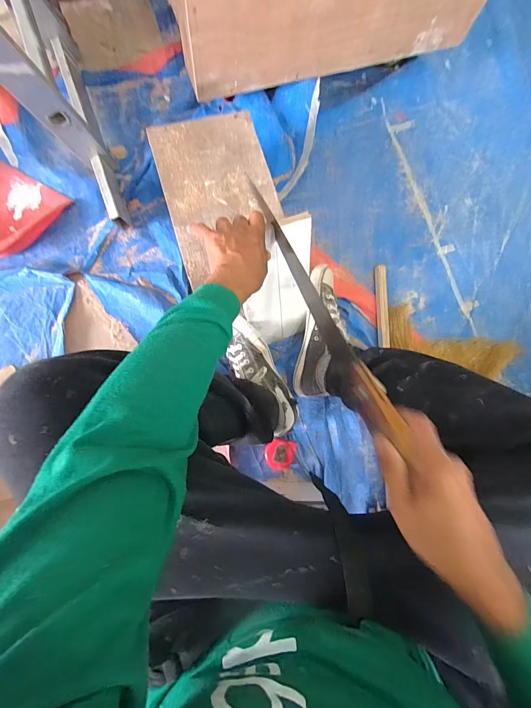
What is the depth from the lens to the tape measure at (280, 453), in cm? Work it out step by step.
Edge pixels: (279, 438), (279, 472)
Actual size across the line of sight ~ 7.3 cm
Size in pixels = 472 - 438 = 34 px
Focal length ~ 340 px
Distance from the camera = focal length * actual size / size in pixels = 340 * 7.3 / 34 = 73.0 cm
